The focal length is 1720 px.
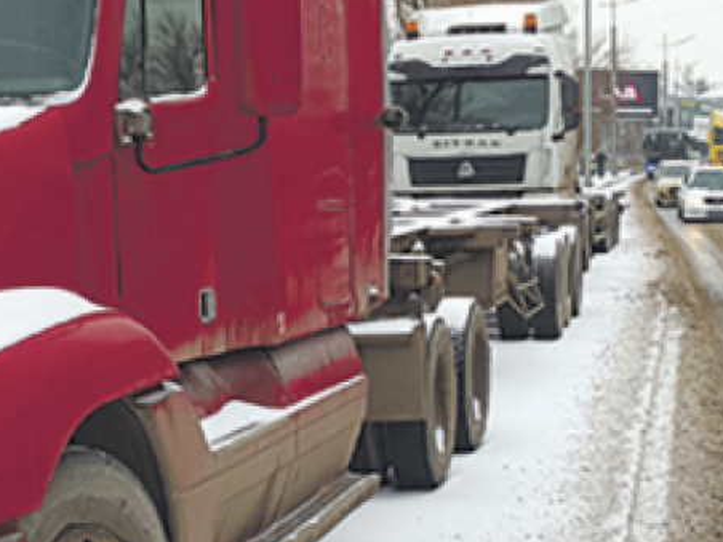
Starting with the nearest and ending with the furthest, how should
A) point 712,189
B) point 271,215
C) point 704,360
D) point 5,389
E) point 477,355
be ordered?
point 5,389 < point 271,215 < point 477,355 < point 704,360 < point 712,189

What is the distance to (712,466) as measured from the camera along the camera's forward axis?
1051 centimetres

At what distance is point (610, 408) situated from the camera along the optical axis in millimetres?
12881

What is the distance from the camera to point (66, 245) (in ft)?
16.8

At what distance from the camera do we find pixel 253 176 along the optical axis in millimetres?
6486

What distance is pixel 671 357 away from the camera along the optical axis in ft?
53.4

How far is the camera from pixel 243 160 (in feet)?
20.8

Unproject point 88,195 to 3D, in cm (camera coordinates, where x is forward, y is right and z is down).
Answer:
(526, -84, -23)

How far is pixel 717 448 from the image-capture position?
438 inches

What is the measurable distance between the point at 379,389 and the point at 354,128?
1.74 m

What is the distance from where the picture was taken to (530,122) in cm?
2050

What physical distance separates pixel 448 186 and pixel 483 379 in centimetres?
923

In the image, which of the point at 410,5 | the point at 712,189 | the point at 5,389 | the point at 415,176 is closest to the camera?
the point at 5,389

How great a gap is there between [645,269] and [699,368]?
521 inches

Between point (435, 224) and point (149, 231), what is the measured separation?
750 centimetres

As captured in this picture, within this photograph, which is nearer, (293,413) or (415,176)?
(293,413)

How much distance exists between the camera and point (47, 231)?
16.5 feet

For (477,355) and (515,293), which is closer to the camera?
(477,355)

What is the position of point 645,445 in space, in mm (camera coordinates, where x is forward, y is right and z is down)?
(11253, 1791, 1108)

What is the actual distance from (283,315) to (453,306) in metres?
4.39

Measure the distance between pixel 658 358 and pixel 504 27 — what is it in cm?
637

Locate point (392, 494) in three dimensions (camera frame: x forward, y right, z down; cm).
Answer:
(972, 17, 125)

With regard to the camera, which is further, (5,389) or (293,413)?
(293,413)
